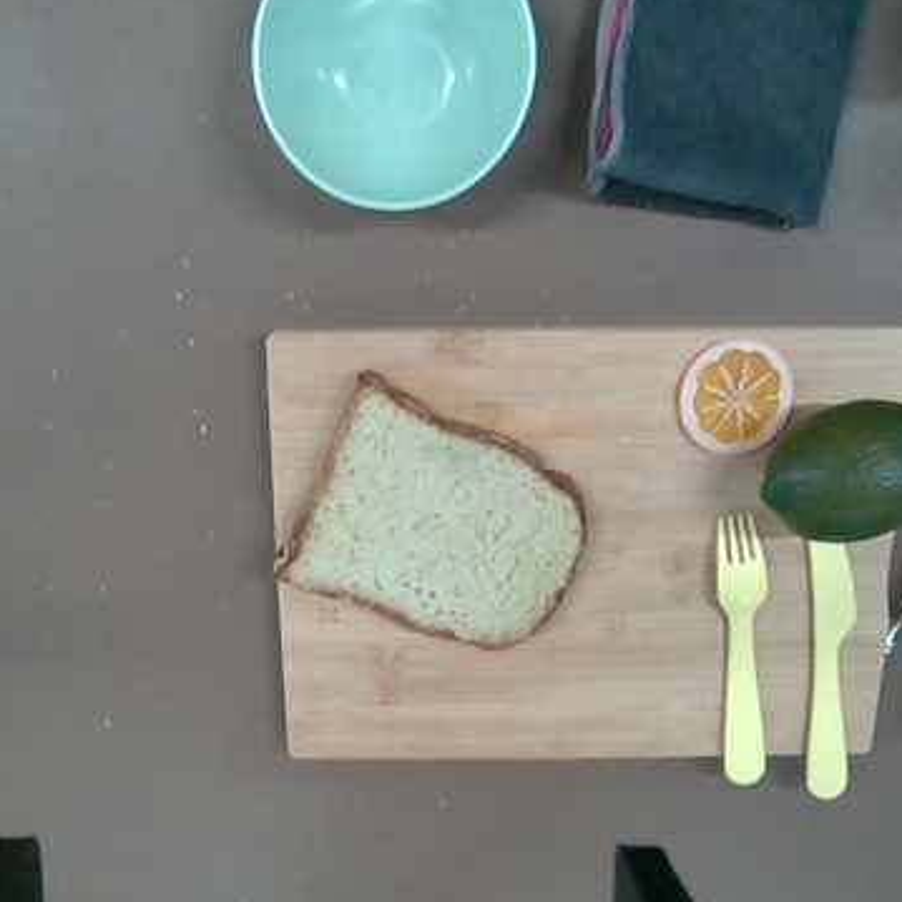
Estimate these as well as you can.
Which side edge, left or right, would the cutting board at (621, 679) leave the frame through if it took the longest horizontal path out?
left
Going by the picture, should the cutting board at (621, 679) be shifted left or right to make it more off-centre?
right
